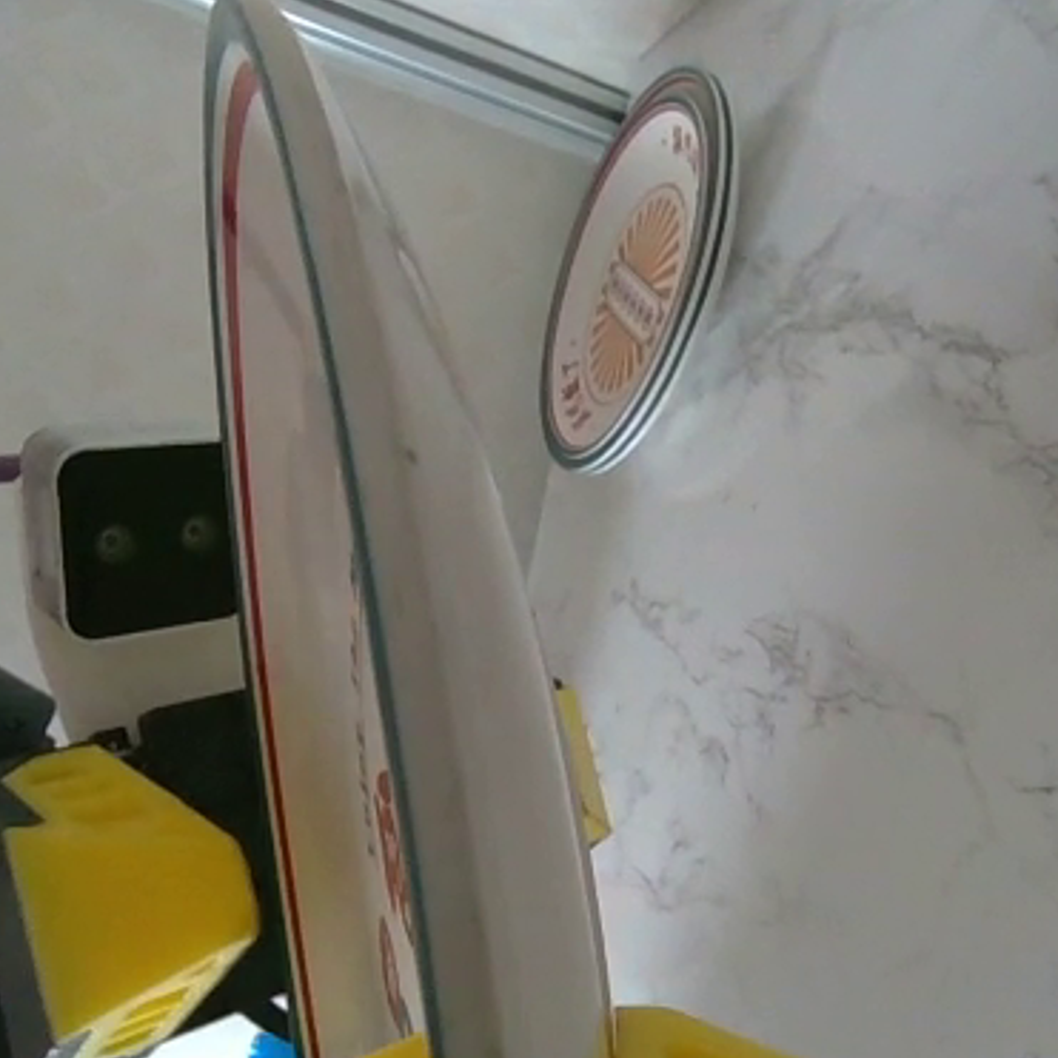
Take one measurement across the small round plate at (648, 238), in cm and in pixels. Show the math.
Real span ~ 19.0 cm
Edge pixels: (574, 469), (706, 74)
Apparent span = sqrt((706 - 574)**2 + (469 - 74)**2) = 416 px
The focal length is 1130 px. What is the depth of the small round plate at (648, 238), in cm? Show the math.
Depth = focal length * real span / apparent span = 1130 * 19.0 / 416 = 51.6 cm
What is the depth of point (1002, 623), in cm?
31.1
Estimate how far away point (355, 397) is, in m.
0.066
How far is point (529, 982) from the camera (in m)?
0.061
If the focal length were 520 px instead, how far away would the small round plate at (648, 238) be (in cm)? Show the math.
Depth = focal length * real span / apparent span = 520 * 19.0 / 416 = 23.8 cm
